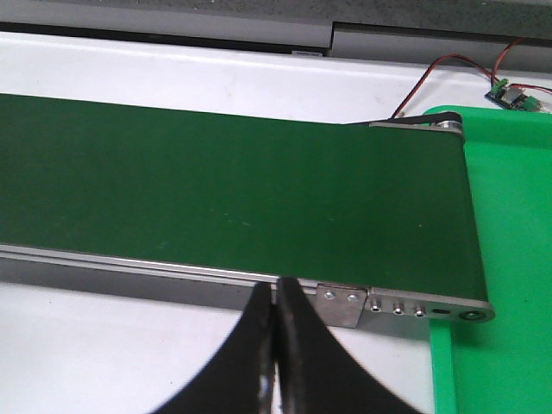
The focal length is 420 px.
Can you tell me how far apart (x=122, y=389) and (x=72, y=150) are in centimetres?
19.1

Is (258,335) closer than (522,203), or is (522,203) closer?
(258,335)

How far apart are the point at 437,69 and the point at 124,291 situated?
0.433 meters

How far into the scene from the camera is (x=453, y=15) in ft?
1.495

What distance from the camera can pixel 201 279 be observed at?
296 mm

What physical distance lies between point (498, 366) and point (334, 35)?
393 millimetres

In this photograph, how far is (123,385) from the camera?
1.024 feet

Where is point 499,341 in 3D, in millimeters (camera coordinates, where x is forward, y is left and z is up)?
(326, -172, -110)

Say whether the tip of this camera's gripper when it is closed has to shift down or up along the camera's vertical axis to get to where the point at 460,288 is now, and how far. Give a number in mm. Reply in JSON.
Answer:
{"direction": "down", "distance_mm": 28}

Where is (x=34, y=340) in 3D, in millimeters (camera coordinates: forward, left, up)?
(331, 185, -111)

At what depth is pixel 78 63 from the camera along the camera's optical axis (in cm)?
53.1

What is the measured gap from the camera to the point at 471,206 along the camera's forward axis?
321mm

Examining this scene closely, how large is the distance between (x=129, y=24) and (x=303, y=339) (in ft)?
1.821

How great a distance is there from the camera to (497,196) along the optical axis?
407mm

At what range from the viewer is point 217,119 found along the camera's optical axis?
37.5 cm

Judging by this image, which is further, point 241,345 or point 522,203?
point 522,203

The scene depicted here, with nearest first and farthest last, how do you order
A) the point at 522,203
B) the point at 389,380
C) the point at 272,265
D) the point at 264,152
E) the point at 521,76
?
the point at 272,265 → the point at 389,380 → the point at 264,152 → the point at 522,203 → the point at 521,76

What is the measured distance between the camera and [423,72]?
518 mm

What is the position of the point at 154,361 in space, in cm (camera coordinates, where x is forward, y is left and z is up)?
(32.2, 8.9, -12.4)

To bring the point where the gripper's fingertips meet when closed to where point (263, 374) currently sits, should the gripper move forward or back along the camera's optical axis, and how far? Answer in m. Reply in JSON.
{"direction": "back", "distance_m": 0.044}

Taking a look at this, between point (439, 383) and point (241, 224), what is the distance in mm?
170

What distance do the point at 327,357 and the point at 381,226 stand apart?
245mm

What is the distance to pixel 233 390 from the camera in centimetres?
6.6

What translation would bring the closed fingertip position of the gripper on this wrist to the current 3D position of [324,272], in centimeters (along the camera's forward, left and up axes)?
(17.3, -3.2, -1.9)

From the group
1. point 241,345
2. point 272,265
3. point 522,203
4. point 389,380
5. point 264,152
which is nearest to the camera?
point 241,345

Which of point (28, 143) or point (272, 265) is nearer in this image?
point (272, 265)

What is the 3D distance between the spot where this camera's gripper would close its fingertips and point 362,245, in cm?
19.4
